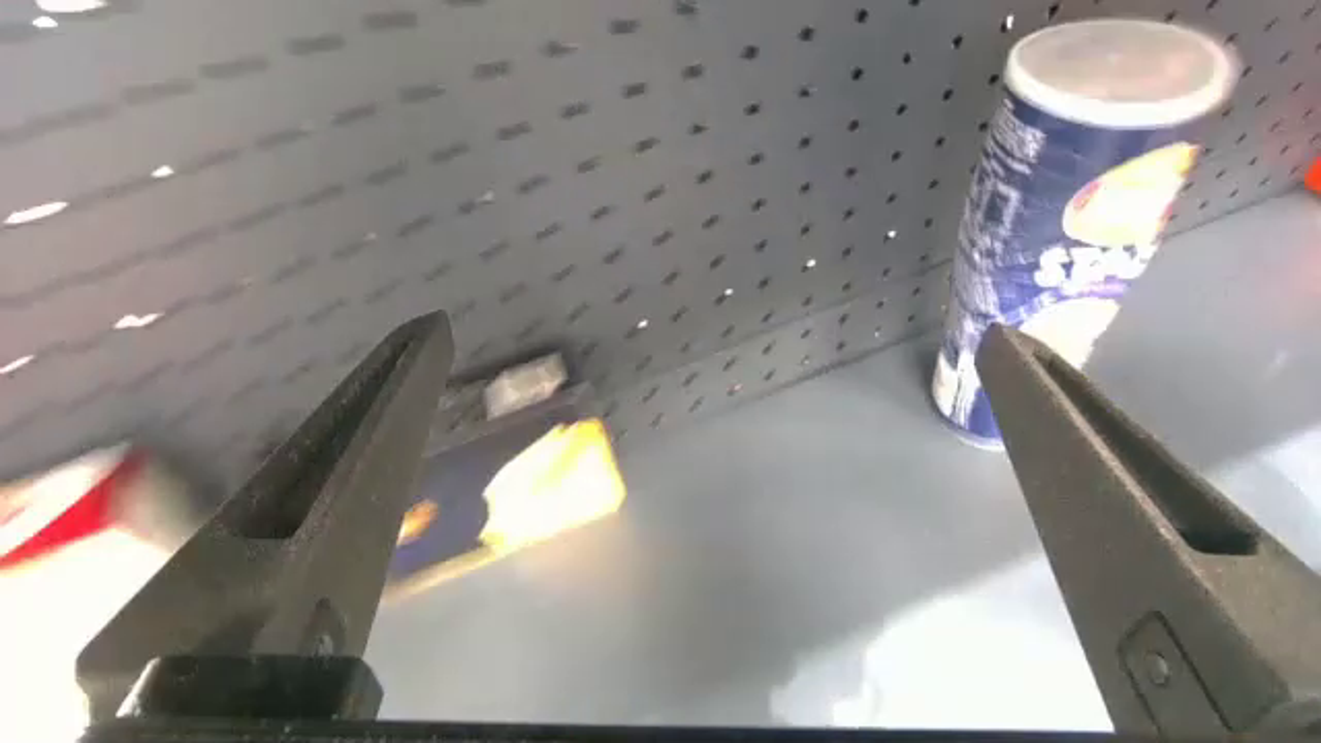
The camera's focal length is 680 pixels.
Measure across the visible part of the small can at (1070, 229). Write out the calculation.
Actual size ≈ 8.1 cm
Edges: (973, 183), (1144, 265)
Size in the image = sqrt((1144 - 973)^2 + (265 - 183)^2) = 190 px
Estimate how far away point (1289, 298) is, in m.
0.428
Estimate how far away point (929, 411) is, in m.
0.397
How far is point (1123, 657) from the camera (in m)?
0.081
